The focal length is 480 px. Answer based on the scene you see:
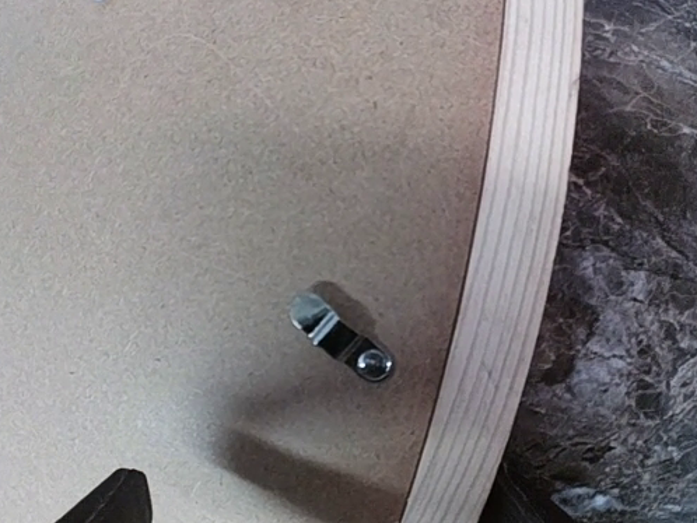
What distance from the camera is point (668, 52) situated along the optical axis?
8.2 cm

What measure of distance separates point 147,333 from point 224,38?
0.082 m

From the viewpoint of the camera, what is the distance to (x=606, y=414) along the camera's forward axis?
0.298 feet

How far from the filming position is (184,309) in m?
0.115

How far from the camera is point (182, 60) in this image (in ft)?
0.388

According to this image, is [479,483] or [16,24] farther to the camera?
[16,24]

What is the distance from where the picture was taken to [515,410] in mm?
90

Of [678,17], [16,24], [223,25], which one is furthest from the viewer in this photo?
[16,24]

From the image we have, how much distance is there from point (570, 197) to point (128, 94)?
4.73 inches

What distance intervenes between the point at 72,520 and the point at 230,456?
0.162 feet

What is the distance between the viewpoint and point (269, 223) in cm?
10.8

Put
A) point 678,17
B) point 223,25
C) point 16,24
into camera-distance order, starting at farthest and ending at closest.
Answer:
point 16,24 > point 223,25 > point 678,17

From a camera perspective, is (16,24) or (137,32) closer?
(137,32)

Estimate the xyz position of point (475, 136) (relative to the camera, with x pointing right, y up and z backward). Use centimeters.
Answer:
(2.7, 2.6, -9.5)

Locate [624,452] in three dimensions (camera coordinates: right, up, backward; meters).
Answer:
(0.062, -0.042, -0.089)

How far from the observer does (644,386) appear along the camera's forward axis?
0.088 m

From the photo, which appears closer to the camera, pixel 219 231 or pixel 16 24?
pixel 219 231

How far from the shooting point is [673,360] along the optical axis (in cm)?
8.6

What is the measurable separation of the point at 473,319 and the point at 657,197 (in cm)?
4.7

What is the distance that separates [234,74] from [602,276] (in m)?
0.099

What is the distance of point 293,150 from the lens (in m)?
0.107

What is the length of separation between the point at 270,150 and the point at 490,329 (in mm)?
63

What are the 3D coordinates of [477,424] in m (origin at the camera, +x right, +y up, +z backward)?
(0.027, -0.033, -0.092)
